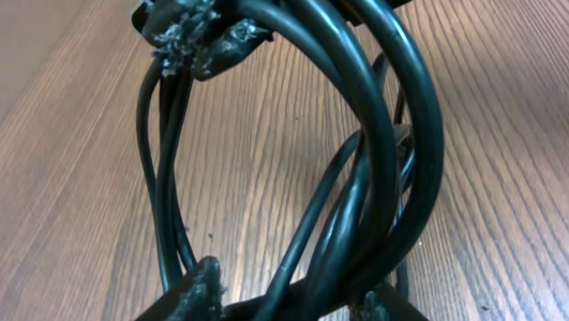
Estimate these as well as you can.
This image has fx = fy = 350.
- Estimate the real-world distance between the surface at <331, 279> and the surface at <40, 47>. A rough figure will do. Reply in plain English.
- My estimate is 651 mm.
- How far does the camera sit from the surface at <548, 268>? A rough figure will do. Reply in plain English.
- About 226 mm.
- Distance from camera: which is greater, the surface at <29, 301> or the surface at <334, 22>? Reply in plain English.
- The surface at <29, 301> is more distant.
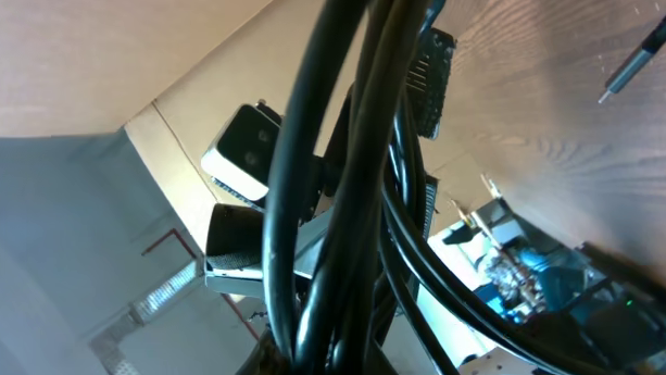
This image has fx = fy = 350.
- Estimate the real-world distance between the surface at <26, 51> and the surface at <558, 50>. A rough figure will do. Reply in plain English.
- My estimate is 734 mm.
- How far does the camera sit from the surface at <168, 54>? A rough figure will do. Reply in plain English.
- About 827 mm.
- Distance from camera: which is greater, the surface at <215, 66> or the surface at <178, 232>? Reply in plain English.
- The surface at <178, 232> is more distant.
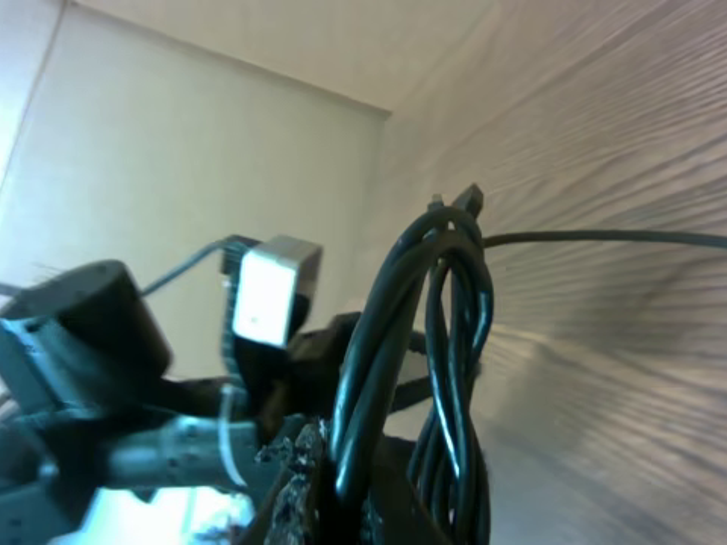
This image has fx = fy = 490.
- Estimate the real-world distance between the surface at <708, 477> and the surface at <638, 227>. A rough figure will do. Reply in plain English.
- My estimate is 133 mm.
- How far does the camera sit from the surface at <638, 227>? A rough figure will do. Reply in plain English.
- About 280 mm.
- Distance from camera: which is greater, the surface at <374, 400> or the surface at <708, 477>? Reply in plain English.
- The surface at <708, 477> is more distant.
